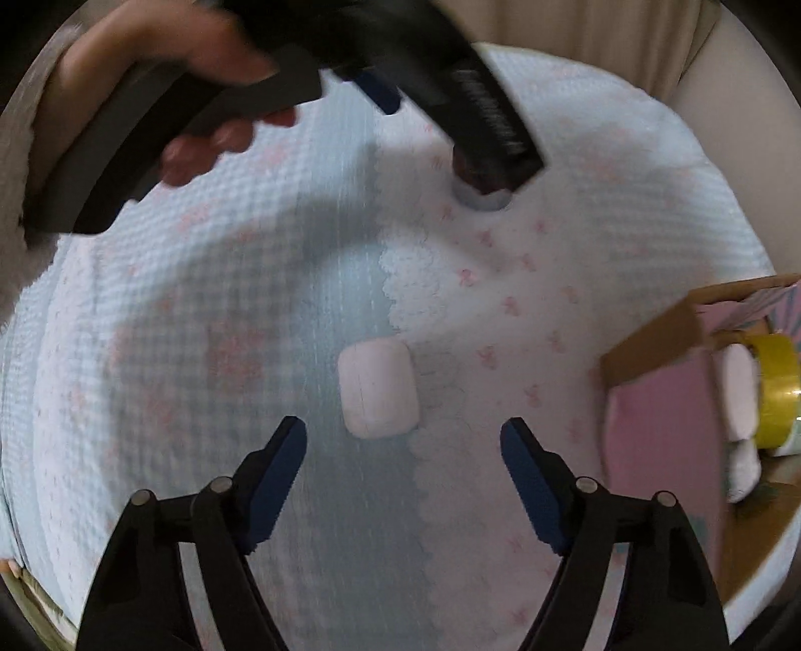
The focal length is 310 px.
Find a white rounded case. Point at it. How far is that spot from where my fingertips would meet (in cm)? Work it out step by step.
Where the fingertips would meet: pixel (403, 427), depth ~ 12.9 cm
White rounded case: pixel (378, 395), depth ~ 18.2 cm
Forward = object depth - fingertip depth = 18.2 - 12.9 = 5.3 cm
Right of the fingertips ~ -1.5 cm
Down from the fingertips ~ -0.5 cm
Straight-line distance = sqrt(forward**2 + right**2 + down**2) = sqrt(5.3**2 + (-1.5)**2 + (-0.5)**2) = 5.5 cm
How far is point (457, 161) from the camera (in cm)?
20.0
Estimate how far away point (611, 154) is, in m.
0.236
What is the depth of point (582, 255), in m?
0.201
